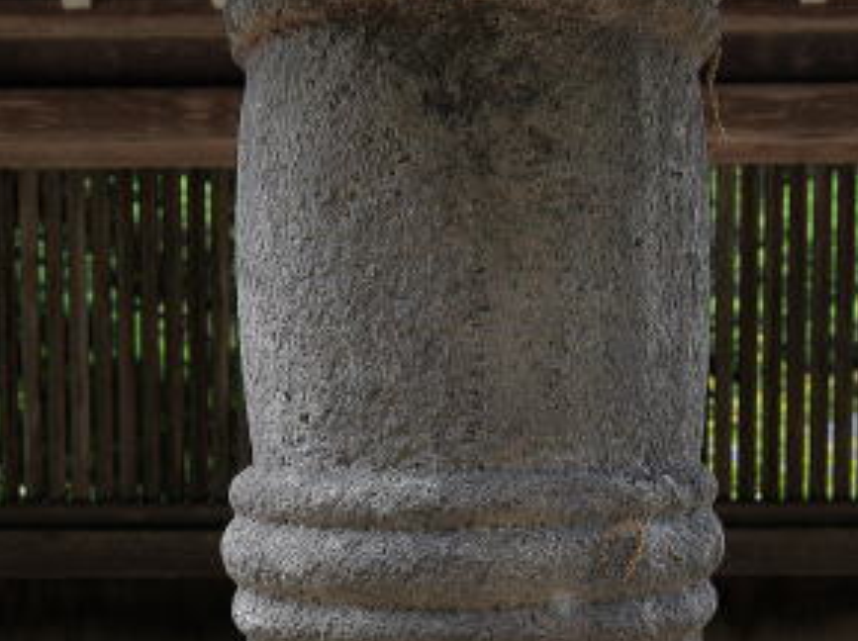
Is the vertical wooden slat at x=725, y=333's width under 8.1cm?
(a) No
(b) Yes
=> (b)
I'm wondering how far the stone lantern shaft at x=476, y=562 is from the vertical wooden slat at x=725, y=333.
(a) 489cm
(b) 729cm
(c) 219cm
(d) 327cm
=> (d)
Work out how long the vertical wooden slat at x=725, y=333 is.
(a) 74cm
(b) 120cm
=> (a)
